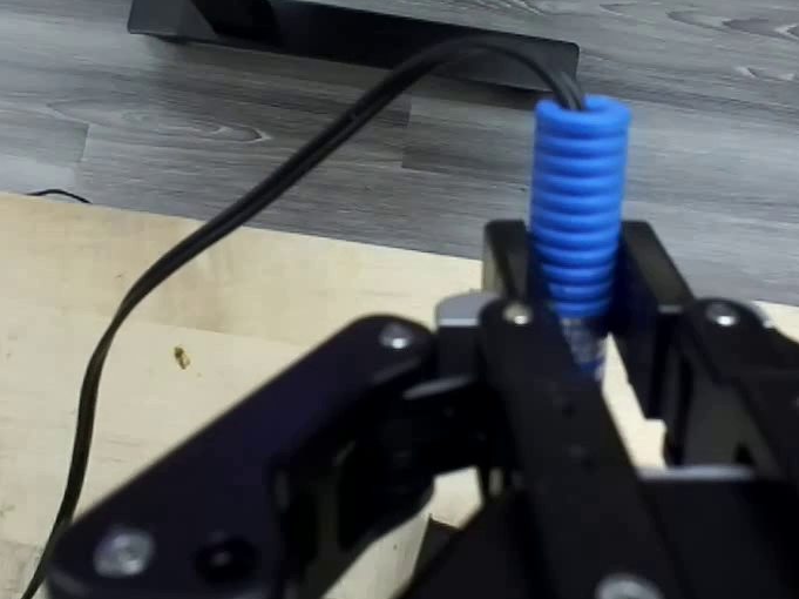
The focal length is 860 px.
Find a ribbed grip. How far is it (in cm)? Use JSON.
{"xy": [581, 136], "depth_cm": 15.3}
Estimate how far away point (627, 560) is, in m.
0.073
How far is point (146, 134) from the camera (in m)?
1.331
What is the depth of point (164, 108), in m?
1.337
